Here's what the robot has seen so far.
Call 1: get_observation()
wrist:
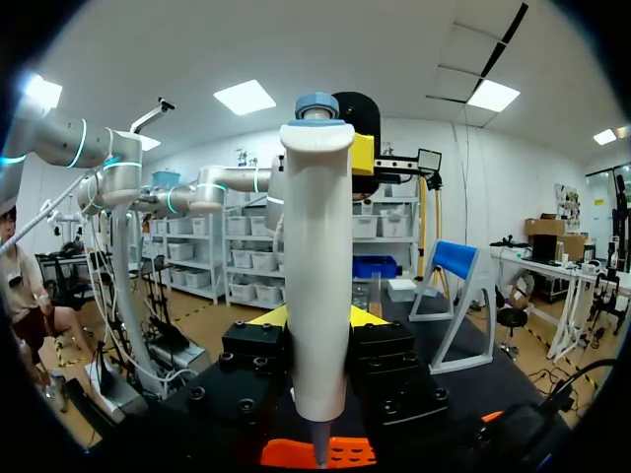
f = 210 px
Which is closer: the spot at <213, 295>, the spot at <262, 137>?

the spot at <213, 295>

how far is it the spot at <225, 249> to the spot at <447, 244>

Close to 267 cm.

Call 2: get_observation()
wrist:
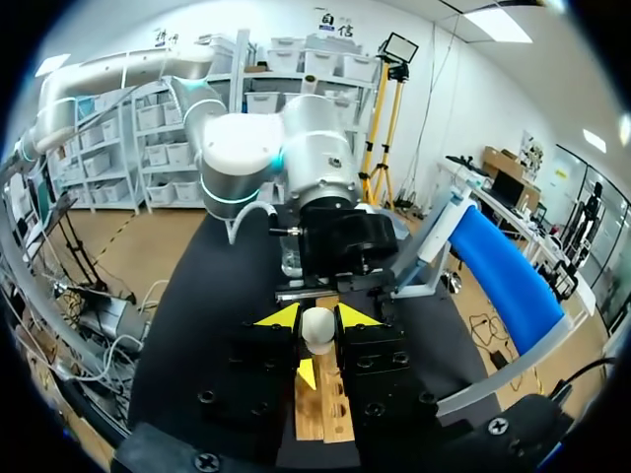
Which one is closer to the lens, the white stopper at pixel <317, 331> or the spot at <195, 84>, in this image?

Closer: the white stopper at pixel <317, 331>

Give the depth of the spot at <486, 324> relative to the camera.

Roughly 115 cm.

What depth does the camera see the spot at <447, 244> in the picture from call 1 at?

I'd say 49 cm.

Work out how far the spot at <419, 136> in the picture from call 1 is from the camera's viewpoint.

I'd say 247 cm.

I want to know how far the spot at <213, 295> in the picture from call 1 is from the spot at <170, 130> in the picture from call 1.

About 274 cm, straight-line.

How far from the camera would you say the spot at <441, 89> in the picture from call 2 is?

182 cm from the camera.

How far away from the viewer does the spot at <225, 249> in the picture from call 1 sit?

I'd estimate 260 cm.

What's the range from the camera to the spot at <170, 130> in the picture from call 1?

247 cm or so.

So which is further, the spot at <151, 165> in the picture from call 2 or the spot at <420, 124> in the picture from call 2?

The spot at <420, 124> in the picture from call 2 is the farther one.

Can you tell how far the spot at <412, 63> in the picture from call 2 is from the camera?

It's about 165 cm away.

